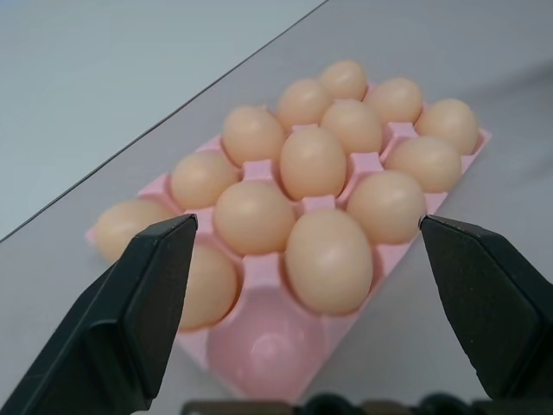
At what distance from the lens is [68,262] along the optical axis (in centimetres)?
19.8

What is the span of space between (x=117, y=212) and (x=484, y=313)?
0.516ft

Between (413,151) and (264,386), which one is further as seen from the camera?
(413,151)

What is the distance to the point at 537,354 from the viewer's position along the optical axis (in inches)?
2.40

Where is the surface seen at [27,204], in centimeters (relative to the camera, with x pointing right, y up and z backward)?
(-17.0, 0.4, -23.0)

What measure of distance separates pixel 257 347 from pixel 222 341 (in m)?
0.016

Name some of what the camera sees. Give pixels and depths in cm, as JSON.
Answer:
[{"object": "egg carton", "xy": [378, 164], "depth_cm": 19.6}]

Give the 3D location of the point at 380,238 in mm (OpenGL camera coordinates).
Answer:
(50, -14, -165)

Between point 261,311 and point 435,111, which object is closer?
point 261,311

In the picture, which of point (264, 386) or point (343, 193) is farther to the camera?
point (343, 193)

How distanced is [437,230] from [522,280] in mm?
31

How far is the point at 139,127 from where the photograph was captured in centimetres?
28.4

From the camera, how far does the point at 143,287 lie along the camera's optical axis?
0.066 m

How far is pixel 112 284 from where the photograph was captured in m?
0.066

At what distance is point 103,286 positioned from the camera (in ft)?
0.215

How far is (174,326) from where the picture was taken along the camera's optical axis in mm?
83

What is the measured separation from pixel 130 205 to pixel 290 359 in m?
0.107

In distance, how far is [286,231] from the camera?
0.170 meters
